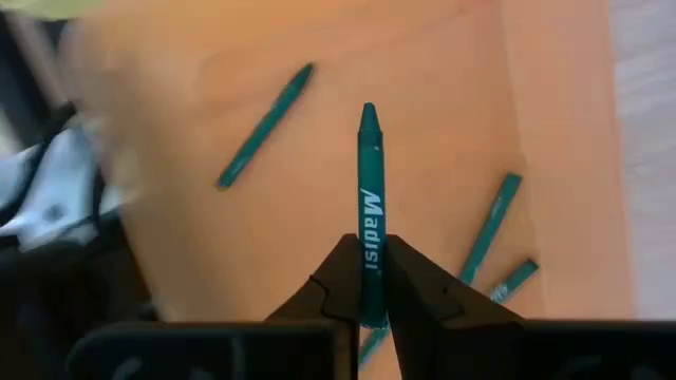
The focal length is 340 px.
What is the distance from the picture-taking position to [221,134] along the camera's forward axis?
19.6 cm

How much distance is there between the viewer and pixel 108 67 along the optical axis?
197 millimetres

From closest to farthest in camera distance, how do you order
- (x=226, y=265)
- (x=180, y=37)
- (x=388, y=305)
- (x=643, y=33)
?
(x=388, y=305) < (x=643, y=33) < (x=180, y=37) < (x=226, y=265)

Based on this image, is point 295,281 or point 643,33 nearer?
point 643,33

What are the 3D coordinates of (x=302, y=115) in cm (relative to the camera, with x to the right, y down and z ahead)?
(-2.0, -4.2, 18.4)

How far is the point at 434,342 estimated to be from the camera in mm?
62

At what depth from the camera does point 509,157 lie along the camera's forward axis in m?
0.17

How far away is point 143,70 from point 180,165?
57 millimetres

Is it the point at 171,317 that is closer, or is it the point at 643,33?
the point at 643,33

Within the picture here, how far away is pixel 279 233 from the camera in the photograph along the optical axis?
0.20 meters

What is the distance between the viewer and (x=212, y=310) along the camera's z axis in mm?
225

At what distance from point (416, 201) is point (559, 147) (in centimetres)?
7.3

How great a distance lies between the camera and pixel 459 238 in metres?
0.18

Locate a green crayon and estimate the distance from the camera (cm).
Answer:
(369,201), 9.4 cm

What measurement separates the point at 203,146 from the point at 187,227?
5.4 centimetres

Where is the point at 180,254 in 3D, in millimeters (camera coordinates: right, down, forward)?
(-96, 37, 204)

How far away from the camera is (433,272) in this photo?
0.254 feet

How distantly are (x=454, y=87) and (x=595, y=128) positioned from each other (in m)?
0.07
